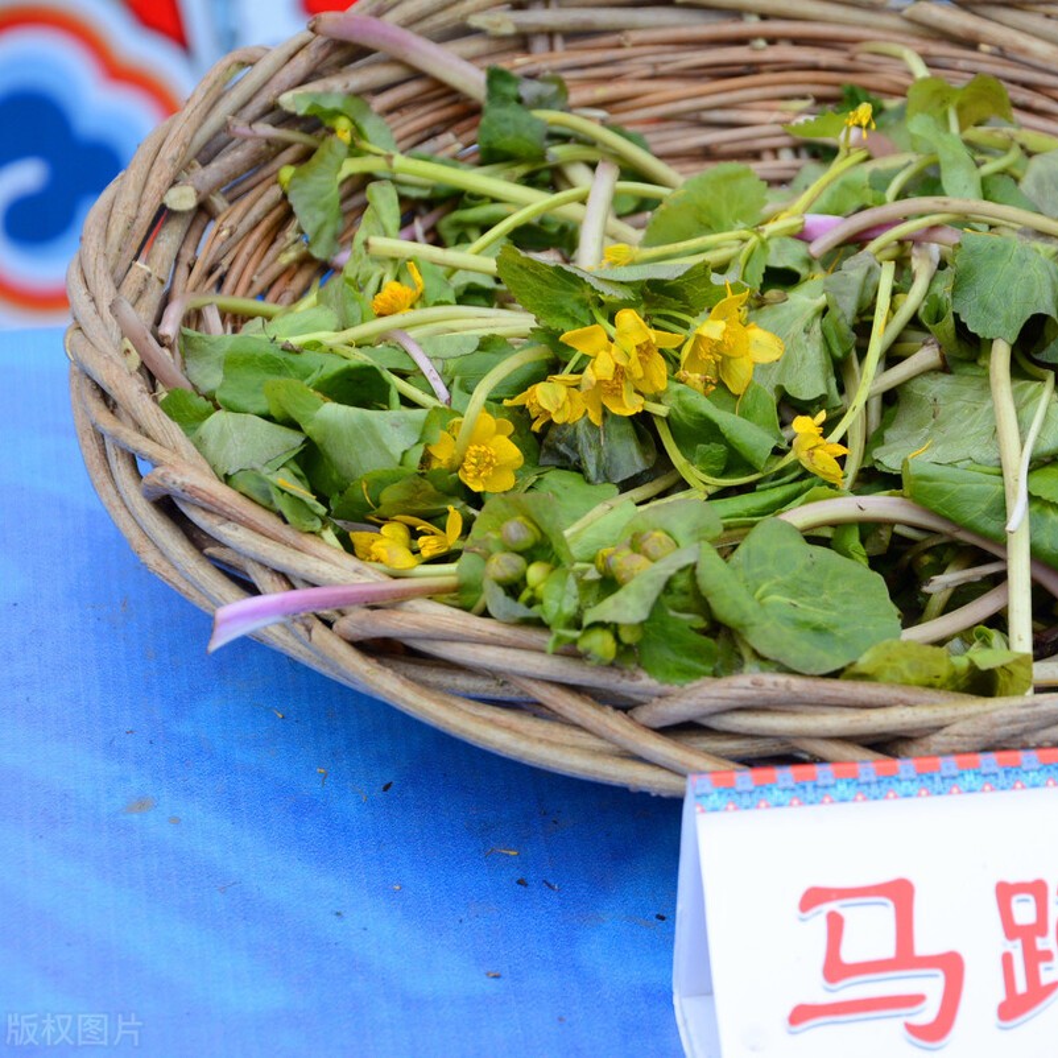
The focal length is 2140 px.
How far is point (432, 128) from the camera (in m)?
0.905
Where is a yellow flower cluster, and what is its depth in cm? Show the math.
Location: (647, 363)
Opposite edges: (507, 401), (773, 334)
Apparent span = √((773 − 507)² + (401 − 334)²) = 274 px
Physical span ≈ 9.0 cm
Depth = focal length × physical span / apparent span = 2140 × 9.0 / 274 = 70.3 cm
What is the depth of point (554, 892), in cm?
70.4
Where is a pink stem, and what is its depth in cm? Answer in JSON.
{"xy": [949, 528], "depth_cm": 73.2}
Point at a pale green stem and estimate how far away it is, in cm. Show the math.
Location: (1012, 503)
Opposite edges: (999, 341), (1024, 652)
Apparent span = √((1024 − 999)² + (652 − 341)²) = 312 px
Physical span ≈ 10.3 cm
Depth = focal length × physical span / apparent span = 2140 × 10.3 / 312 = 70.6 cm
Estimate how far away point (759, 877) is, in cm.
61.0
